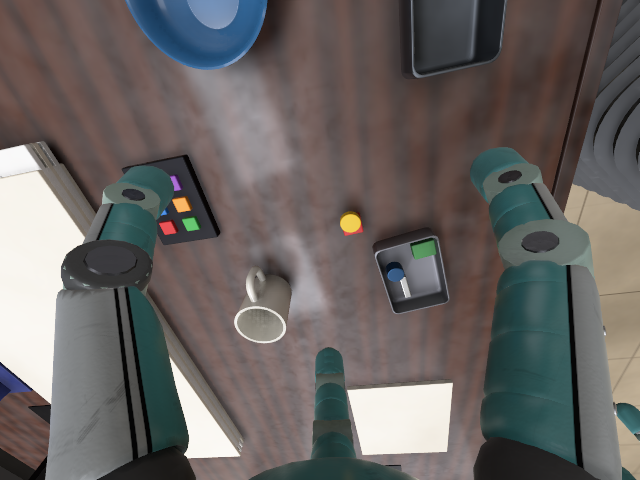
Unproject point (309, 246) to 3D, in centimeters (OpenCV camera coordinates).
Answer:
(-1.6, 1.0, 41.3)

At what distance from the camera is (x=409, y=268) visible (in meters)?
0.421

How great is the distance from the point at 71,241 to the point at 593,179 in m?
0.934

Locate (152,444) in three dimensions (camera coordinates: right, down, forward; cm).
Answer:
(-2.7, 3.3, 4.4)

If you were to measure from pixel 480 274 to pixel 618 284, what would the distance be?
1581 millimetres

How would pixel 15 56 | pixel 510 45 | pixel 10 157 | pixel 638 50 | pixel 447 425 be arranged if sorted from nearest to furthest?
pixel 510 45 → pixel 15 56 → pixel 10 157 → pixel 638 50 → pixel 447 425

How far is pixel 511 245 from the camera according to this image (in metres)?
0.069

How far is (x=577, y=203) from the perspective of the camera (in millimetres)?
1157

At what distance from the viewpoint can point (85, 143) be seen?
13.76 inches

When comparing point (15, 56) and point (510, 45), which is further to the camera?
point (15, 56)

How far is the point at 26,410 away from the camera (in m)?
0.704

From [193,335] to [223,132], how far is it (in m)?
0.398

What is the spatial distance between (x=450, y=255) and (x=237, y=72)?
1.244 feet

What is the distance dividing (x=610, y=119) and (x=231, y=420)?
97.4 cm

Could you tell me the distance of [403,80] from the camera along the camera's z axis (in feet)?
0.981

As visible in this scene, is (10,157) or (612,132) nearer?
(10,157)

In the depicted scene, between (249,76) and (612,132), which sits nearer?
(249,76)

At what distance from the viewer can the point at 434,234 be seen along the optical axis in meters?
0.364

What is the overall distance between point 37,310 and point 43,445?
0.703m

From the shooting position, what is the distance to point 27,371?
54.6cm

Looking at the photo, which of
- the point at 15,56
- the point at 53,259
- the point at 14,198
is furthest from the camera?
the point at 53,259

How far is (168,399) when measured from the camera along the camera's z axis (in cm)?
5.1

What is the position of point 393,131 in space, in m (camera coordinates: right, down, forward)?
(0.090, -0.133, 0.326)
